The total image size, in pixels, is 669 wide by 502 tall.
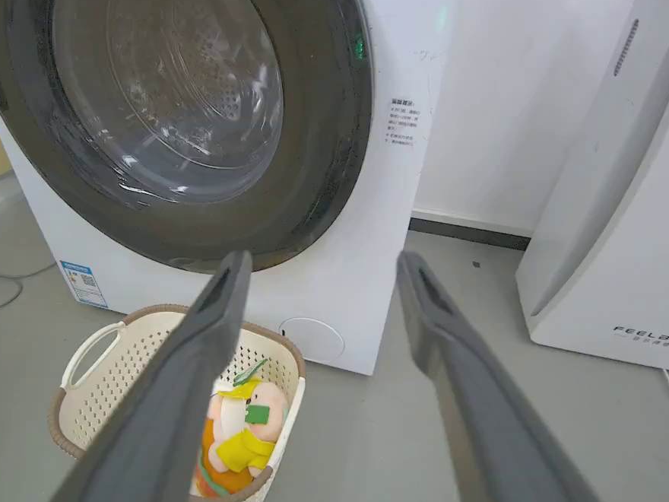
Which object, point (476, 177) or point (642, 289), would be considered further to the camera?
point (476, 177)

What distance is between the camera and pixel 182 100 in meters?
0.472

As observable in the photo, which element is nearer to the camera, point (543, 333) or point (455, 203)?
point (543, 333)

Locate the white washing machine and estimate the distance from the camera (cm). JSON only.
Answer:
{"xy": [363, 290], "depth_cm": 53.2}

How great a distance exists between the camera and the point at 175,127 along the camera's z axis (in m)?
0.497

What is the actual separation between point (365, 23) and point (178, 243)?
365 millimetres

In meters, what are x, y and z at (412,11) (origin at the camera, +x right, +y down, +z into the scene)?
(0.068, -0.209, 0.321)

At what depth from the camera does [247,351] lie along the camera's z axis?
581 millimetres

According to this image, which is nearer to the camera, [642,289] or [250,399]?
[250,399]

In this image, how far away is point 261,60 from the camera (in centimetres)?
40.3

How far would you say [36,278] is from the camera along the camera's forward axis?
810 mm

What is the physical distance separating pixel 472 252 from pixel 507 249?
0.339 feet

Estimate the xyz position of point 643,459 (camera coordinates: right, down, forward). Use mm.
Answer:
(492, 333, 602)

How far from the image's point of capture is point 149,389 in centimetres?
6.8

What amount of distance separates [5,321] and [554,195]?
112.6cm

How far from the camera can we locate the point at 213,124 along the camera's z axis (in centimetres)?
48.0

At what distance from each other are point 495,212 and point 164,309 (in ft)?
2.622

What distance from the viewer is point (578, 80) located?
2.446 feet
